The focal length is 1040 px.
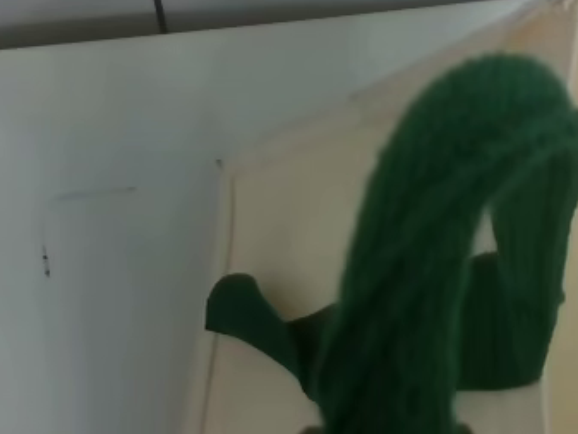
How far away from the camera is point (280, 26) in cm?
53.1

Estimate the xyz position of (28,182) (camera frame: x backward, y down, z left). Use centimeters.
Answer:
(-50.7, -1.6, 12.4)

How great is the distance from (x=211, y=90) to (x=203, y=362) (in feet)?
0.453

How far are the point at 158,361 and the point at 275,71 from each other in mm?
154

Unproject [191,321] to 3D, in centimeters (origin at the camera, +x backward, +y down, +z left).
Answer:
(-48.8, 4.9, 4.6)

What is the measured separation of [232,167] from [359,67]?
83mm

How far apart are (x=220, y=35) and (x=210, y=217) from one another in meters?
0.095

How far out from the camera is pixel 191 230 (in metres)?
0.500

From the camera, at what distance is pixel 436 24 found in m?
0.530

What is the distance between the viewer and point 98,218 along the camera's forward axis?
502mm

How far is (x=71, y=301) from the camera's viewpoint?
0.491m

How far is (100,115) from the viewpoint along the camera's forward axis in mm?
517

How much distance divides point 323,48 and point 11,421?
0.232 m

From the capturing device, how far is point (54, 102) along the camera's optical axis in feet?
1.701

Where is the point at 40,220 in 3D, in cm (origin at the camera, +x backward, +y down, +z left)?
(-50.2, 0.2, 11.7)

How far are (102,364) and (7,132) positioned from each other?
12.3 centimetres

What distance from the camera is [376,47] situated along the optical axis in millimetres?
527

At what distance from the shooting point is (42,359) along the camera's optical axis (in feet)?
1.586
